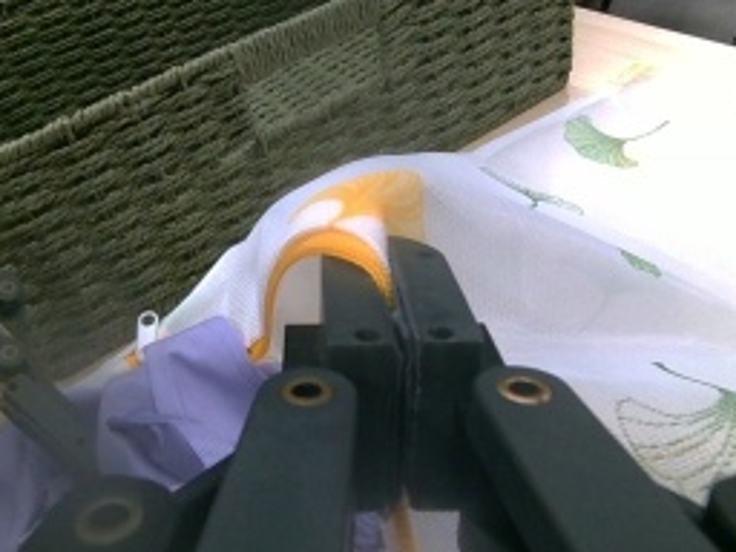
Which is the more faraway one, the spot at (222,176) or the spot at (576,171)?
the spot at (576,171)

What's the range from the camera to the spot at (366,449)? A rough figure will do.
8 centimetres

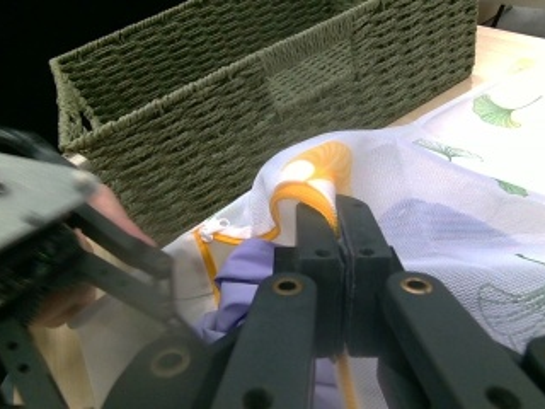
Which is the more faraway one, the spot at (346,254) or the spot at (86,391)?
the spot at (86,391)

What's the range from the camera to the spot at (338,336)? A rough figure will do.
8 centimetres

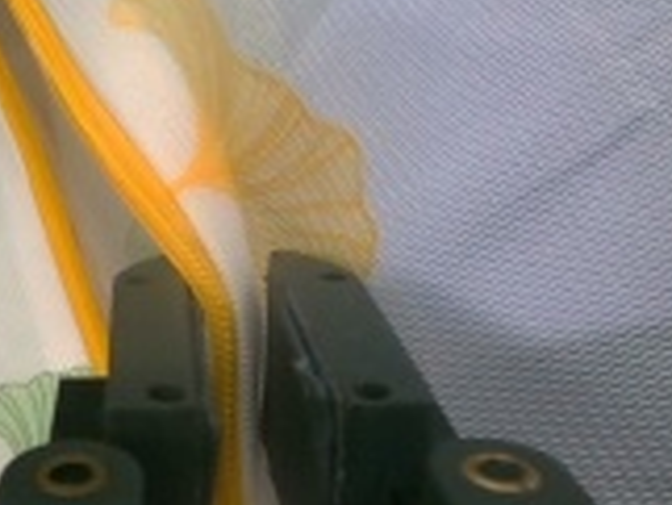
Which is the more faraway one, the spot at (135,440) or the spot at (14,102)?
the spot at (14,102)

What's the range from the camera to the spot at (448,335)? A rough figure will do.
14 centimetres

